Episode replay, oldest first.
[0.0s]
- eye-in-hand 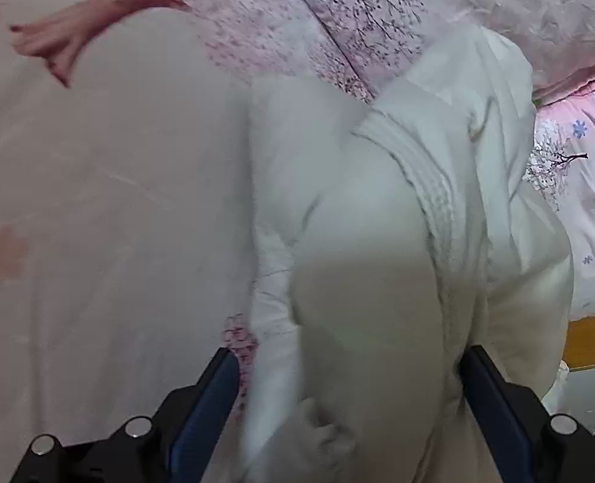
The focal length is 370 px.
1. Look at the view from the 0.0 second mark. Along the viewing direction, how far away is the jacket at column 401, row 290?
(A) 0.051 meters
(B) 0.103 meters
B
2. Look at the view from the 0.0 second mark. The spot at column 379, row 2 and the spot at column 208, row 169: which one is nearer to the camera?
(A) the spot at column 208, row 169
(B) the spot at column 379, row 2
A
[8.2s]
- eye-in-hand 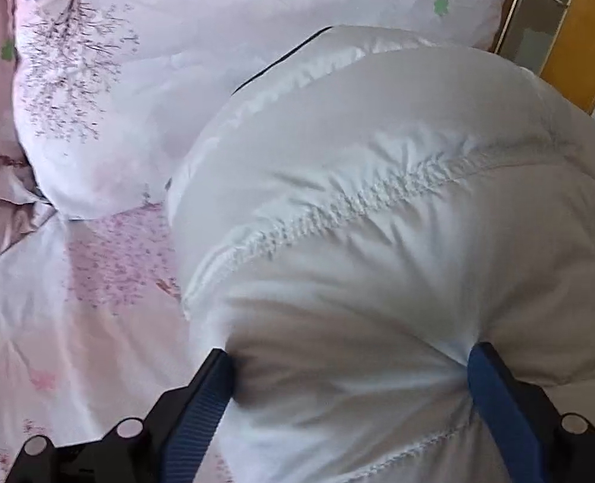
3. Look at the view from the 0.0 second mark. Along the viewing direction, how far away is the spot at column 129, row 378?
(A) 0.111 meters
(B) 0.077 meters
A
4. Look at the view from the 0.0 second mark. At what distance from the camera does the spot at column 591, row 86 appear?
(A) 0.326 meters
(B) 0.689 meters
A
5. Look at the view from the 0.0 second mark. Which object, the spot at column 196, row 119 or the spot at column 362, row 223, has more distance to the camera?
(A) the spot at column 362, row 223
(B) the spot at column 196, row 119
B
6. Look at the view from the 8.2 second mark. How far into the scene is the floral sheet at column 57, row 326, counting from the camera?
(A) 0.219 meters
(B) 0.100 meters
A
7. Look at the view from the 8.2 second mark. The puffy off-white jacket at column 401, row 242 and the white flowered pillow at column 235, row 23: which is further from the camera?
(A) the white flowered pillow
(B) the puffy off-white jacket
A
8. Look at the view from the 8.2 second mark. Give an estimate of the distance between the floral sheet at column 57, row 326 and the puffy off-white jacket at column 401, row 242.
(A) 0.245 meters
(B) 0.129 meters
A
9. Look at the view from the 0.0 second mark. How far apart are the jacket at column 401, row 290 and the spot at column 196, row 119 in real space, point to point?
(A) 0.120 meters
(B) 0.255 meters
A
